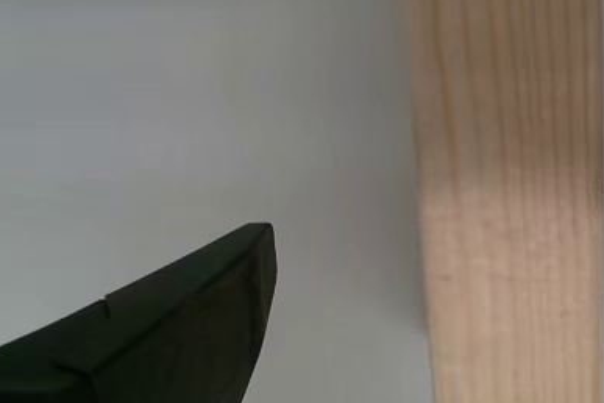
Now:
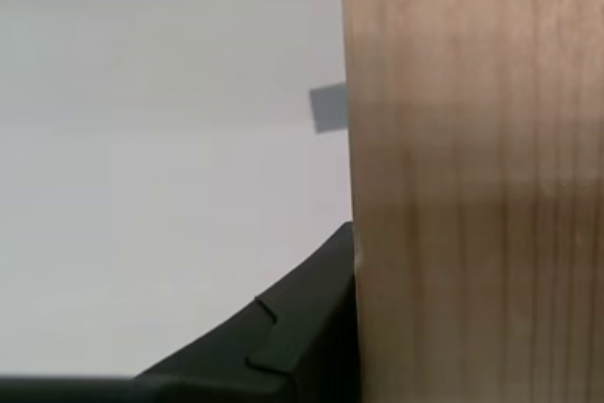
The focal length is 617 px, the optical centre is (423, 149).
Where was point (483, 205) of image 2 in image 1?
moved
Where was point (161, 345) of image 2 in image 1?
[148, 198]
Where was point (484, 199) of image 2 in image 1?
moved
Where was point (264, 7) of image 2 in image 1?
out of view
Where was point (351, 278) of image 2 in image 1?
on the gripper
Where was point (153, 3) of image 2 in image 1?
out of view
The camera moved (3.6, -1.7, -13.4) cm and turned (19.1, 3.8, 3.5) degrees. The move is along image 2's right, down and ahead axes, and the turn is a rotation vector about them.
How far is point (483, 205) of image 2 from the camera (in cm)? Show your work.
In image 1: it moved, so can't triangulate
Depth by eye: about 6.1 cm
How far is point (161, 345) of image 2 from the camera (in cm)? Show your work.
In image 1: (148, 198)
Lens distortion: small
With the camera's turn undone = (148, 198) rotated by (-19.1, -3.8, -3.5) degrees = (79, 446)
Disparity in y = 446 - 345 = 101 px
Pixels from centre = 446 - 149 = 297 px
Depth = (focal length * move down - pixels from centre * move ahead) / disparity = (617 * (-1.7) - 297 * (-13.4)) / 101 = (-1048.9 - (-3979.8)) / 101 = 2930.9 / 101 = 29.0 cm
